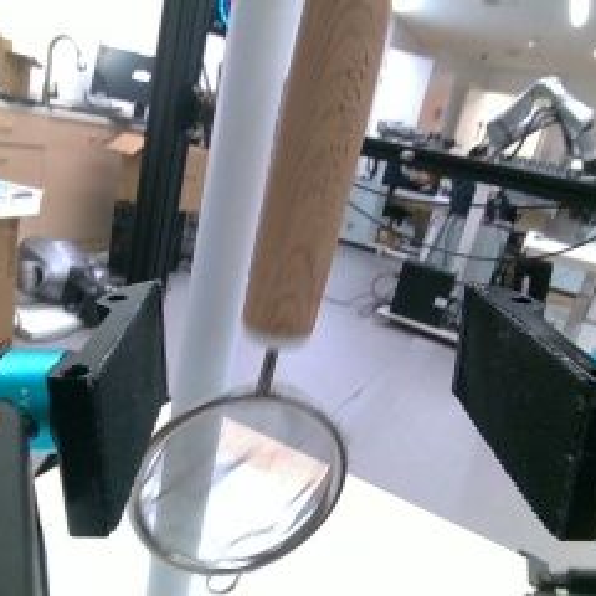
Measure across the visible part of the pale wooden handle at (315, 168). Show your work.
Real span ≈ 1.4 cm
Opposite edges: (271, 159), (353, 177)
Apparent span = √((353 - 271)² + (177 - 159)²) = 84 px
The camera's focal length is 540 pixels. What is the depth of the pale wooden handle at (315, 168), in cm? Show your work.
Distance = focal length × real span / apparent span = 540 × 1.4 / 84 = 9.0 cm
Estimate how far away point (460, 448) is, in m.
1.988
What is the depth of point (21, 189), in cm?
178.8
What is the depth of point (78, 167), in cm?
302.1
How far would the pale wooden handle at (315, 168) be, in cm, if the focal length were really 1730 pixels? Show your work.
Distance = focal length × real span / apparent span = 1730 × 1.4 / 84 = 28.8 cm
